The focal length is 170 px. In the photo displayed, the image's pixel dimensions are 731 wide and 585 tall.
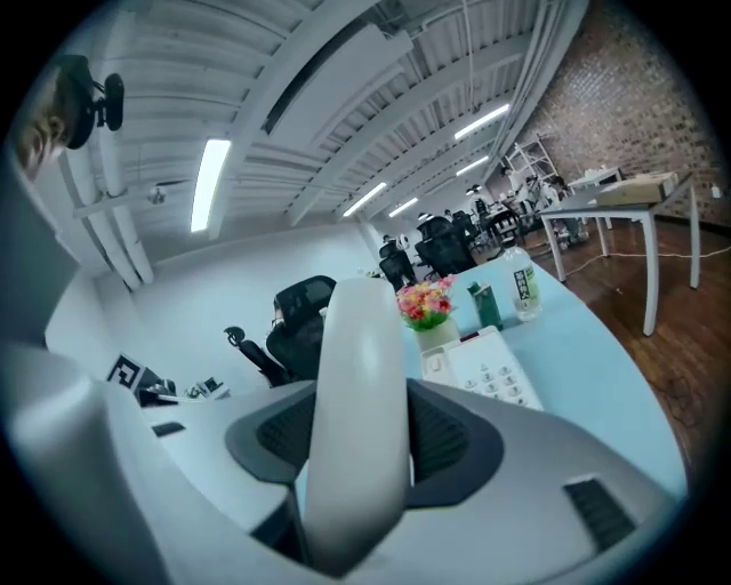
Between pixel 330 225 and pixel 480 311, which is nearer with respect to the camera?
pixel 480 311

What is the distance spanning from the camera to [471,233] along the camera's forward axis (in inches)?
152.91

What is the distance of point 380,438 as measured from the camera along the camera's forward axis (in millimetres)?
73

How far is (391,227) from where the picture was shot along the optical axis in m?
4.973

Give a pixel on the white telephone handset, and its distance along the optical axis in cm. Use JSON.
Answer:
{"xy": [363, 342], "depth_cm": 9.8}

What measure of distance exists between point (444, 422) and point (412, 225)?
528.5 centimetres

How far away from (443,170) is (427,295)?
17.198 feet

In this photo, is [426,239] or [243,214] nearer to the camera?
[426,239]

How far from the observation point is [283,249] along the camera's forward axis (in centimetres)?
306.0

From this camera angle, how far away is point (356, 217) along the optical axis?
4670 millimetres

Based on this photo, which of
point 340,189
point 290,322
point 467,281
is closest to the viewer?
point 290,322

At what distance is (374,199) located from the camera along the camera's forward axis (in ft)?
15.240

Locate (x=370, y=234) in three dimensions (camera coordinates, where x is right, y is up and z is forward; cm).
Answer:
(13.3, 154.0, 456.8)

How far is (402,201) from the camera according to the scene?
459.5 centimetres

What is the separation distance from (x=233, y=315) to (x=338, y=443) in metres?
2.814

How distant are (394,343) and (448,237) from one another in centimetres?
135.3

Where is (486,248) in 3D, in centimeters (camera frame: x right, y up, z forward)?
(314.4, 112.1, 392.4)

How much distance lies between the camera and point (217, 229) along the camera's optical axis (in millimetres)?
2037
